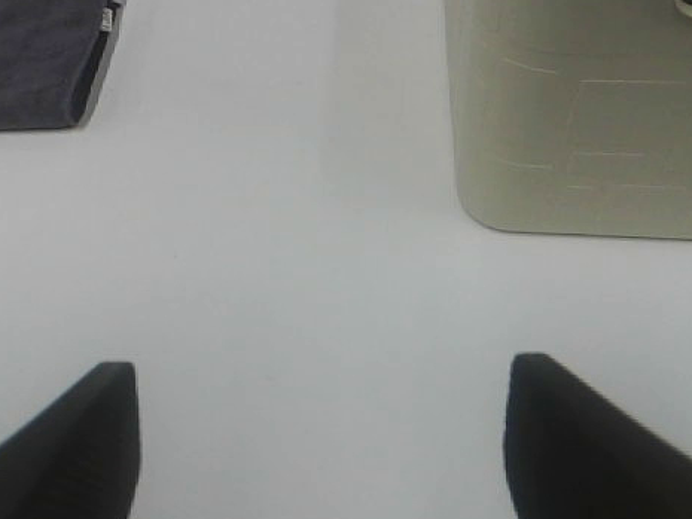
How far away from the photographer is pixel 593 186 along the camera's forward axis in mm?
409

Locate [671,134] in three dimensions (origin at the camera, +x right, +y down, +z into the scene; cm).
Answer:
(16.0, -6.2, 37.2)

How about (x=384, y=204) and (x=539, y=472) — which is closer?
(x=539, y=472)

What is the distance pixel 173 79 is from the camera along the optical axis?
53.3cm

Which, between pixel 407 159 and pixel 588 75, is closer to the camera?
pixel 588 75

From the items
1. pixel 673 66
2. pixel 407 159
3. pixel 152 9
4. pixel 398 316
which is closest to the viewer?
pixel 673 66

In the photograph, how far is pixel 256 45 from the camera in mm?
558

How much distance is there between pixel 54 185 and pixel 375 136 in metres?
0.21

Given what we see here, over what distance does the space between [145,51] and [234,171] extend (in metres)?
0.15

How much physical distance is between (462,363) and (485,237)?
0.09 meters

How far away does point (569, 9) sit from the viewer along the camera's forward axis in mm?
316

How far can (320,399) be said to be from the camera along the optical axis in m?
0.39

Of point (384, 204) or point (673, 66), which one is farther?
point (384, 204)

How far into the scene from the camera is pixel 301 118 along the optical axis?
51.2 cm

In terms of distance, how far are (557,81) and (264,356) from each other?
0.667ft

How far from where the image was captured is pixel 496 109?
0.38 m

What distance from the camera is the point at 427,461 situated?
36.9 centimetres

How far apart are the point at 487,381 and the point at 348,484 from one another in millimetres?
91

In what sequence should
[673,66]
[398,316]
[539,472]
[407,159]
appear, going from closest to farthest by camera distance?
[539,472], [673,66], [398,316], [407,159]

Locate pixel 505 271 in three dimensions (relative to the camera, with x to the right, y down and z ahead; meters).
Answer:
(0.092, 0.007, 0.437)

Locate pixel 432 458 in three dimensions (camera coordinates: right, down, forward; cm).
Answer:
(4.2, 9.6, 37.1)

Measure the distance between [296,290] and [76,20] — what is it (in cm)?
29.2

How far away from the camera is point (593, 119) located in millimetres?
367
